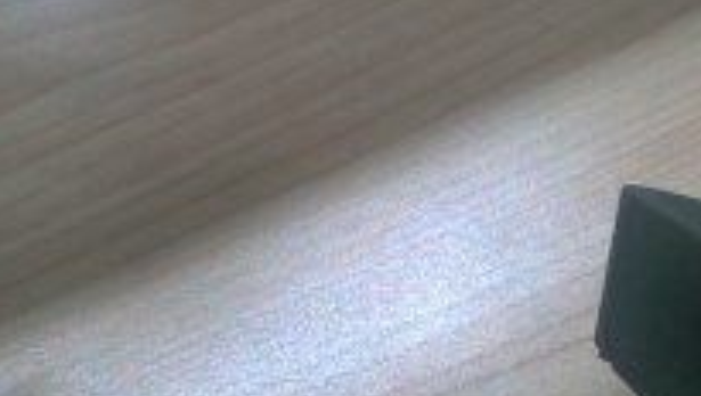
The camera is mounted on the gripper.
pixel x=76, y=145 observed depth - 13.8 cm.
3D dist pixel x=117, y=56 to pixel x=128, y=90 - 1.1 cm.
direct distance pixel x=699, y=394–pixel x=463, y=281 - 5.0 cm.
